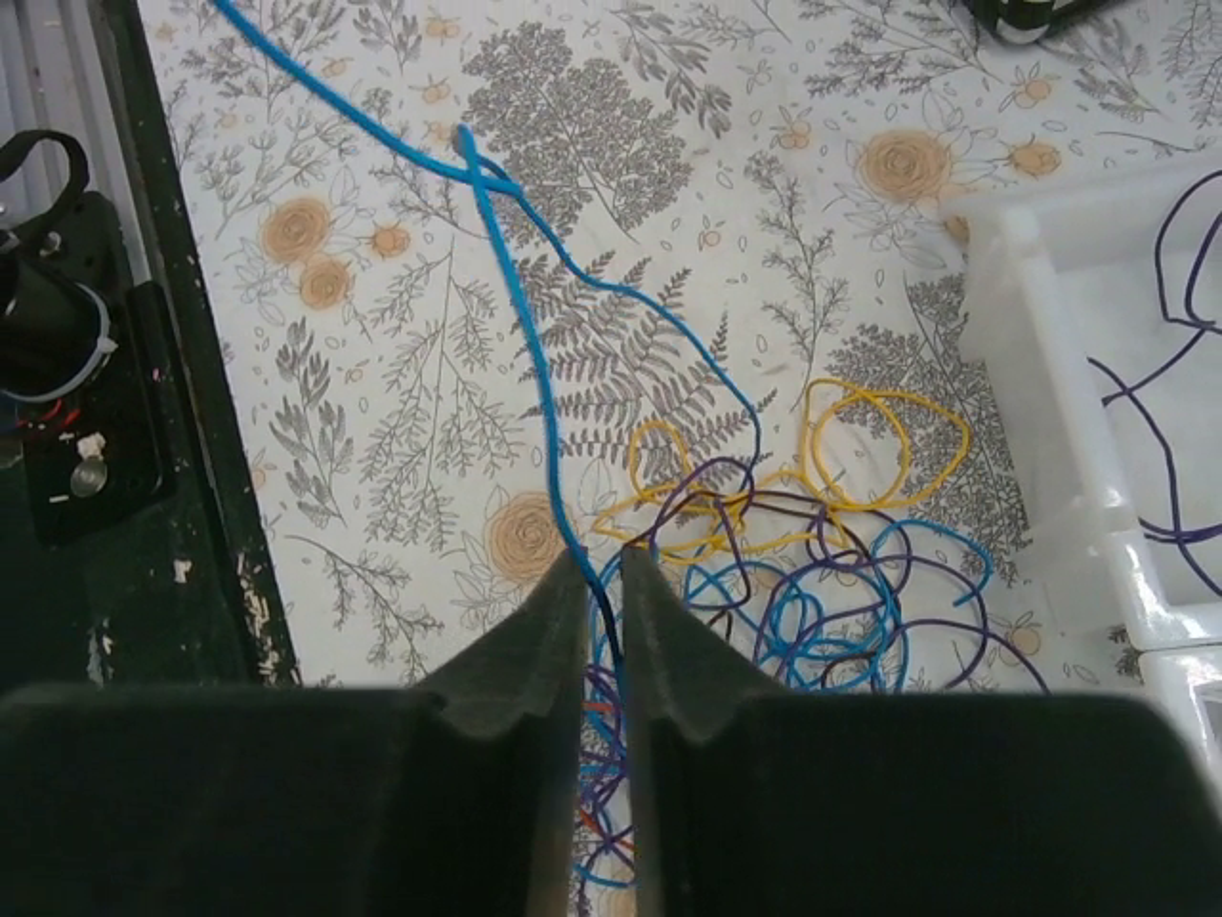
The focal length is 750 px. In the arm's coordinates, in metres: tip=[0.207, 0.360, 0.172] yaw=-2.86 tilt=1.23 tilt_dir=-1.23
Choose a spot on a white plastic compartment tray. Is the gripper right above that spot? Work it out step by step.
White plastic compartment tray: at (1028, 287)
Where the gripper would land: (673, 652)
Gap right in the picture ≈ 0.121 m
Gap up in the picture ≈ 0.099 m
Picture right, in the arm's axes = (cos(yaw), sin(yaw)) = (cos(-2.86), sin(-2.86)) = (-0.961, -0.278)
Picture up, in the arm's axes = (-sin(yaw), cos(yaw)) = (0.278, -0.961)
Move = gap right * picture right + gap up * picture up = 0.121 * (-0.961, -0.278) + 0.099 * (0.278, -0.961) = (-0.089, -0.129) m
Goal = tip + move = (0.207, 0.360) + (-0.089, -0.129) = (0.118, 0.231) m
Distance to move = sqrt((-0.089)^2 + (-0.129)^2) = 0.157 m
Lined up (within 0.02 m)? 0.157 >= 0.02, so no
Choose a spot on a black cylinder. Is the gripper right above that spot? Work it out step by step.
Black cylinder: at (52, 319)
Where the gripper would land: (673, 652)
Gap right in the picture ≈ -0.284 m
Gap up in the picture ≈ 0.152 m
Picture right, in the arm's axes = (cos(yaw), sin(yaw)) = (cos(-2.86), sin(-2.86)) = (-0.961, -0.278)
Picture up, in the arm's axes = (-sin(yaw), cos(yaw)) = (0.278, -0.961)
Move = gap right * picture right + gap up * picture up = -0.284 * (-0.961, -0.278) + 0.152 * (0.278, -0.961) = (0.315, -0.067) m
Goal = tip + move = (0.207, 0.360) + (0.315, -0.067) = (0.522, 0.293) m
Distance to move = sqrt(0.315^2 + (-0.067)^2) = 0.322 m
Lined up (within 0.02 m)? 0.322 >= 0.02, so no
